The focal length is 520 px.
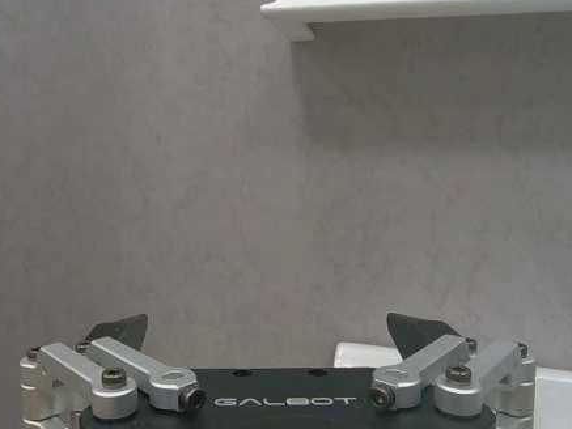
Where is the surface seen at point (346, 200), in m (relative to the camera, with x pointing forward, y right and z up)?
(0.625, 0.071, 0.017)

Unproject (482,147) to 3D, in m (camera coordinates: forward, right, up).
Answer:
(0.583, 0.215, 0.074)

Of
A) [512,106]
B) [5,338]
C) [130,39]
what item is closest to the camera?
[512,106]

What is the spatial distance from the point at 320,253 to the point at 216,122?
0.693ft

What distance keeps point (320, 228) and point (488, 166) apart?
0.202 meters

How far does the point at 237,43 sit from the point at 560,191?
40.5cm

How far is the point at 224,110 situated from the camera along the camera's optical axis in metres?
0.648

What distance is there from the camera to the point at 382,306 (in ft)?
2.081

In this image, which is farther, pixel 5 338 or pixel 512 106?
pixel 5 338

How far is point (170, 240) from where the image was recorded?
68.8 cm

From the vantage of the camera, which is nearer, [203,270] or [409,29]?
[409,29]

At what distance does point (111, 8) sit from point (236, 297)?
423mm

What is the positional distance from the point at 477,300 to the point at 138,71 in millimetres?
510

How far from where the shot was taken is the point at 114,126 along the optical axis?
0.688 meters

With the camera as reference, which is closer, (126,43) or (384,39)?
(384,39)

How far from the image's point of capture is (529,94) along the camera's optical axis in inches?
22.28

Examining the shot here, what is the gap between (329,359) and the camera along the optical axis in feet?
2.156

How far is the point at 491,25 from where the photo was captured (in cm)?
56.6

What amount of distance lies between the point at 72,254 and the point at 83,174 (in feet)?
0.393

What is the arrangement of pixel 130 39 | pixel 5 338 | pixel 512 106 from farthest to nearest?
1. pixel 5 338
2. pixel 130 39
3. pixel 512 106

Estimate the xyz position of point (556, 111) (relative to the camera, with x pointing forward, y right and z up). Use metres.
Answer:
(0.563, 0.284, 0.109)

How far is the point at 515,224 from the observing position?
1.922 ft

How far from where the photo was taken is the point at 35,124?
71.5 centimetres
